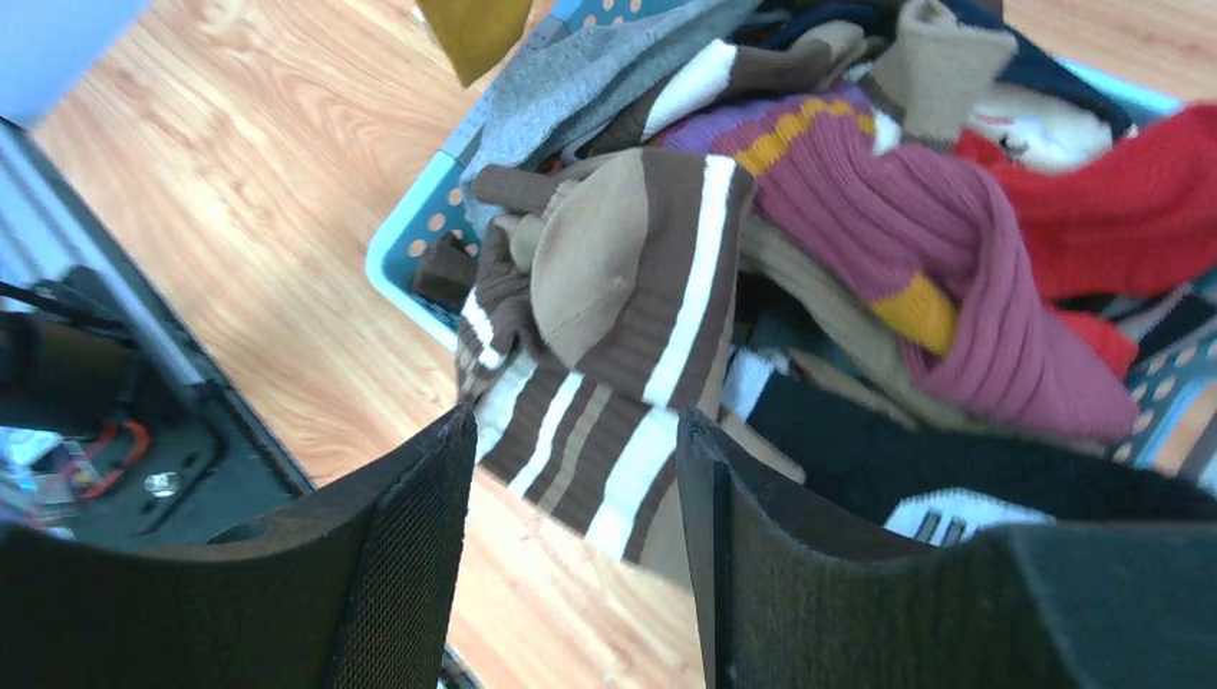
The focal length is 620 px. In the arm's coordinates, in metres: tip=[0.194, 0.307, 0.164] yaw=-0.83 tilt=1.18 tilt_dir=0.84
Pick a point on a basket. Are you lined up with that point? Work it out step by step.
Basket: pixel (428, 214)
Spot straight below the gripper: (627, 452)
Gap right in the picture ≈ -0.092 m
Gap up in the picture ≈ 0.110 m
Picture right, in the arm's axes = (cos(yaw), sin(yaw)) = (cos(-0.83), sin(-0.83)) = (0.675, -0.738)
Picture up, in the arm's axes = (-sin(yaw), cos(yaw)) = (0.738, 0.675)
Move = gap right × picture right + gap up × picture up = -0.092 × (0.675, -0.738) + 0.110 × (0.738, 0.675) = (0.019, 0.142) m
Goal = tip + move = (0.194, 0.307) + (0.019, 0.142) = (0.213, 0.449) m
Distance to move = √(0.019² + 0.142²) = 0.143 m
Lined up (within 0.02 m)? 0.143 ≥ 0.02, so no
